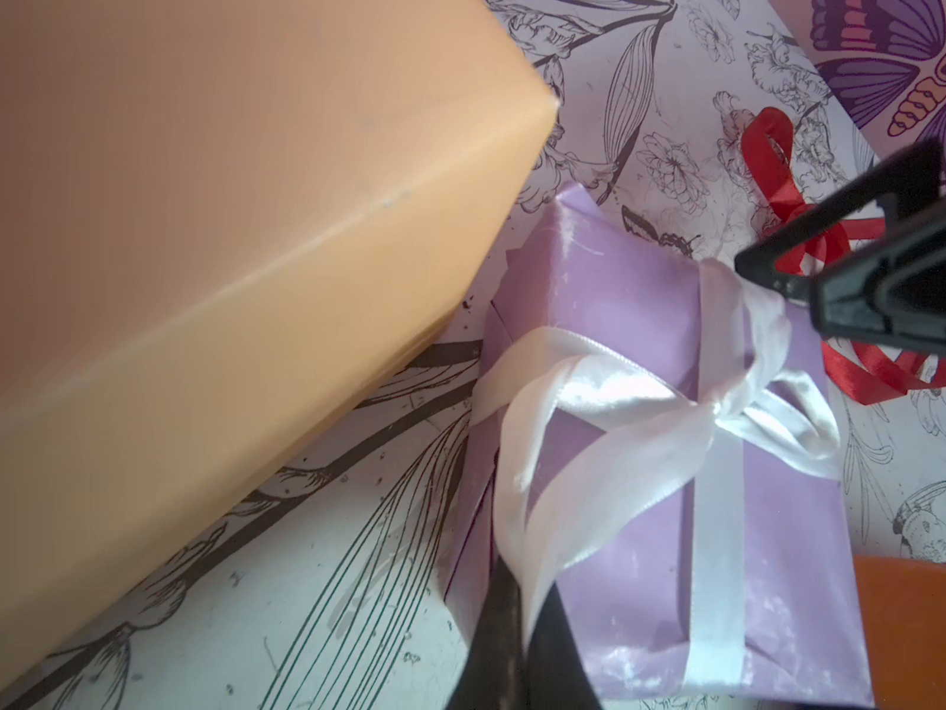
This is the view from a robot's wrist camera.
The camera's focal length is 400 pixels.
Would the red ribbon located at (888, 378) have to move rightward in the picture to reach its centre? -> no
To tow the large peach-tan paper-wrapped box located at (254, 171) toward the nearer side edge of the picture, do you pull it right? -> no
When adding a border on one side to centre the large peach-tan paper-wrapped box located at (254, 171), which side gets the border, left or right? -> left
